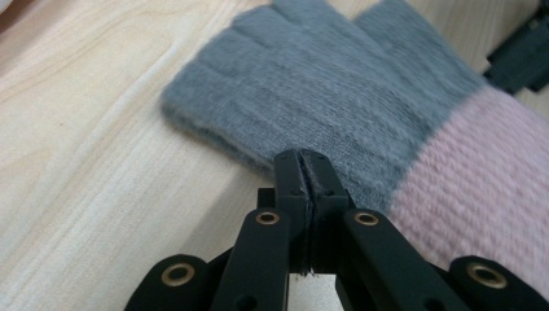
Q: Out of the spot at pixel (34, 101) and the spot at pixel (176, 29), which is closer in? Tell me briefly.
A: I'd say the spot at pixel (34, 101).
Q: How far off is the spot at pixel (108, 108) from whoever took this picture? Tell me briefly.
A: Somewhere near 4.8 inches.
Q: Find the distance between the spot at pixel (65, 275) and the camera. Tell me briefly.
A: I'd estimate 3.8 inches.
Q: What's the range from the camera to the spot at pixel (532, 29)? Tell me briefly.
A: Its depth is about 4.6 inches.
